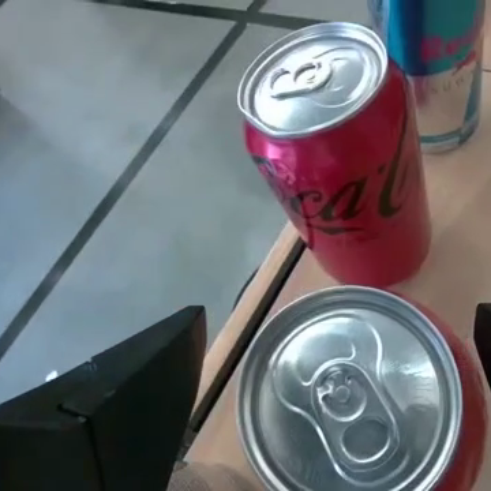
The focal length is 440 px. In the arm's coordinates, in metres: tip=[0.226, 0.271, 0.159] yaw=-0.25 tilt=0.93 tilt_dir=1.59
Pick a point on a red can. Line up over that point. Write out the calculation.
Red can: pixel (351, 408)
Going straight down, the gripper lands at: (345, 326)
Gap right in the image ≈ 0.005 m
Gap up in the image ≈ -0.024 m
Image right, in the arm's axes = (cos(yaw), sin(yaw)) = (cos(-0.25), sin(-0.25)) = (0.969, -0.247)
Image up, in the arm's axes = (-sin(yaw), cos(yaw)) = (0.247, 0.969)
Move = gap right × image right + gap up × image up = 0.005 × (0.969, -0.247) + (-0.024) × (0.247, 0.969) = (-0.001, -0.024) m
Goal = tip + move = (0.226, 0.271) + (-0.001, -0.024) = (0.225, 0.247) m
Distance to move = √((-0.001)² + (-0.024)²) = 0.024 m
Lined up already (within 0.02 m)? 0.024 ≥ 0.02, so no
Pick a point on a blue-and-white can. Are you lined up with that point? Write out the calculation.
Blue-and-white can: pixel (435, 68)
Going straight down, the gripper lands at: (345, 326)
Gap right in the image ≈ 0.038 m
Gap up in the image ≈ 0.142 m
Image right, in the arm's axes = (cos(yaw), sin(yaw)) = (cos(-0.25), sin(-0.25)) = (0.969, -0.247)
Image up, in the arm's axes = (-sin(yaw), cos(yaw)) = (0.247, 0.969)
Move = gap right × image right + gap up × image up = 0.038 × (0.969, -0.247) + 0.142 × (0.247, 0.969) = (0.072, 0.128) m
Goal = tip + move = (0.226, 0.271) + (0.072, 0.128) = (0.298, 0.399) m
Distance to move = √(0.072² + 0.128²) = 0.147 m
Lined up (within 0.02 m)? 0.147 ≥ 0.02, so no
